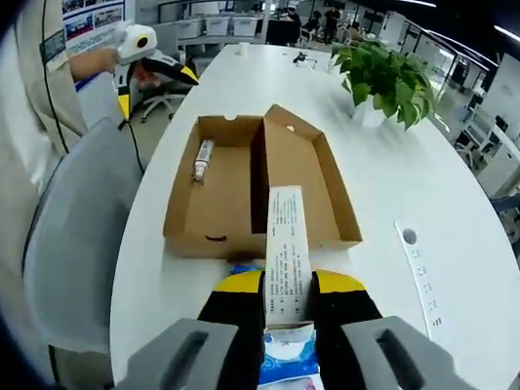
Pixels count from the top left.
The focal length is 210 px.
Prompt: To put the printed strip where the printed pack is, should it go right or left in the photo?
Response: left

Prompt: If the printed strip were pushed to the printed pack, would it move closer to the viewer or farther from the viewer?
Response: closer

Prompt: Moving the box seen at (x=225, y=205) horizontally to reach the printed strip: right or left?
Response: right

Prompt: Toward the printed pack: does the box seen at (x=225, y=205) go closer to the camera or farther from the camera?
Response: closer

